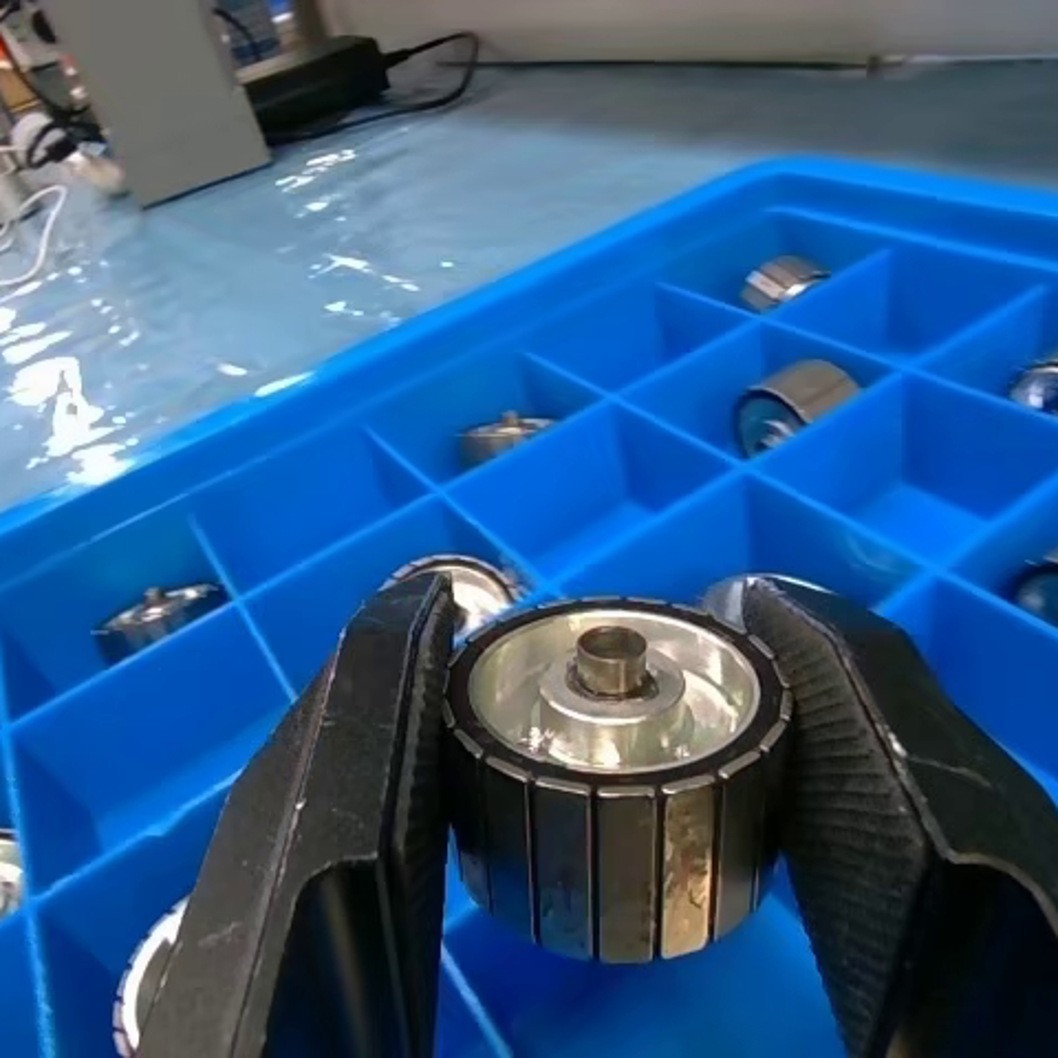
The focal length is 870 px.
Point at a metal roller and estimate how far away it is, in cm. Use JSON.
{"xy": [613, 761], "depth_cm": 7.5}
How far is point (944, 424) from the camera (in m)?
0.20
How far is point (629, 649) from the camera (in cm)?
8.0
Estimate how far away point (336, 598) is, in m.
0.21
